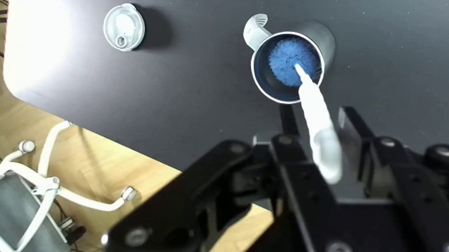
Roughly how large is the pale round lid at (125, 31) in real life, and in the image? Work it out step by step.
Physical size ≈ 9.3 cm
Opposite edges: (113, 7), (134, 49)
Size in pixels = √((134 - 113)² + (49 - 7)²) = 47 px
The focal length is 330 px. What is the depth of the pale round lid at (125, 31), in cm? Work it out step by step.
Depth = focal length × physical size / size in pixels = 330 × 9.3 / 47 = 65.3 cm
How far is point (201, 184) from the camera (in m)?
0.100
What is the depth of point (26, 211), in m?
1.277
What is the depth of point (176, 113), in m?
0.698
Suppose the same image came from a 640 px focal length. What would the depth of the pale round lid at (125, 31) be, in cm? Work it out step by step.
Depth = focal length × physical size / size in pixels = 640 × 9.3 / 47 = 126.6 cm
